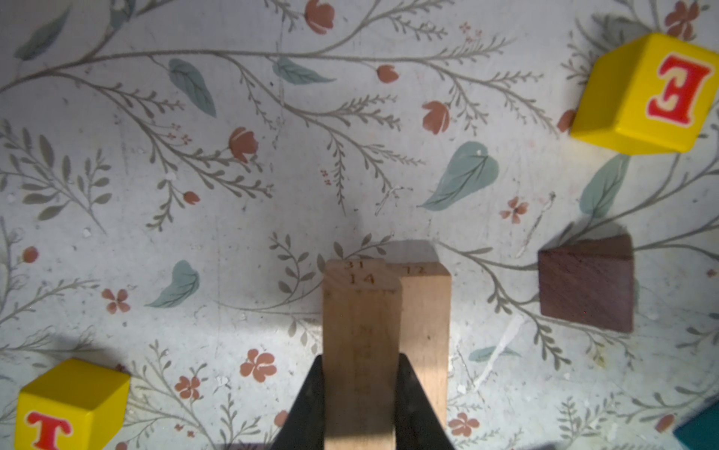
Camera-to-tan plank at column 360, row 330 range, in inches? The z-distance from the camera to the tan plank at column 360, row 330 is 3.1 inches.
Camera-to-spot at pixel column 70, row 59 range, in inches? The z-distance from the camera to the spot at pixel column 70, row 59 is 3.8 inches.
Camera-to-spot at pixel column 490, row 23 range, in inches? The z-distance from the camera to the spot at pixel column 490, row 23 is 3.7 inches.
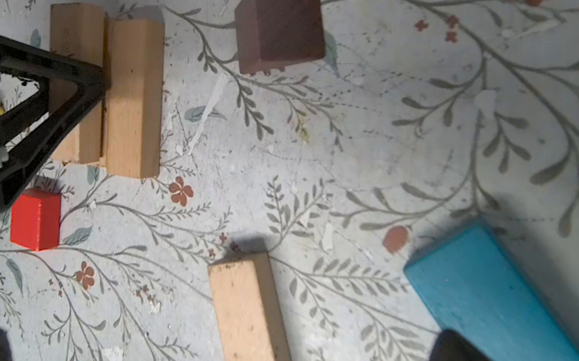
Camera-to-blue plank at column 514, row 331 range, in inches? The z-distance from the camera to the blue plank at column 514, row 331 is 5.8 inches.
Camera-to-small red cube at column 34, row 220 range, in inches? The z-distance from the camera to the small red cube at column 34, row 220 is 9.3 inches.
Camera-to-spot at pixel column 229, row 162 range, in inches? The z-distance from the camera to the spot at pixel column 229, row 162 is 7.8 inches.
